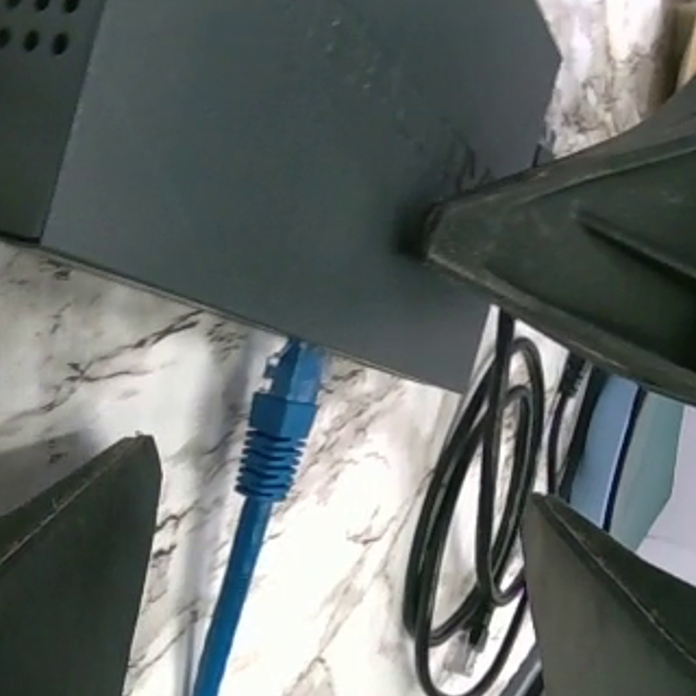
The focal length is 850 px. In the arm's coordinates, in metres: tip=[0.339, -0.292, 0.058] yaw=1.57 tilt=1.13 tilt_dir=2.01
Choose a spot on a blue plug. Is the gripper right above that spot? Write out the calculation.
Blue plug: pixel (281, 403)
Spot straight below the gripper: (158, 456)
Error right in the image ≈ 0.020 m
Error up in the image ≈ 0.007 m
Image right, in the arm's axes = (cos(yaw), sin(yaw)) = (cos(1.57), sin(1.57)) = (0.001, 1.000)
Image up, in the arm's axes = (-sin(yaw), cos(yaw)) = (-1.000, 0.001)
Move = error right · image right + error up · image up = 0.020 · (0.001, 1.000) + 0.007 · (-1.000, 0.001) = (-0.007, 0.020) m
Target = tip + move = (0.339, -0.292) + (-0.007, 0.020) = (0.332, -0.272) m
Distance to move = √((-0.007)² + 0.020²) = 0.021 m
Lined up (within 0.02 m)? 0.021 ≥ 0.02, so no
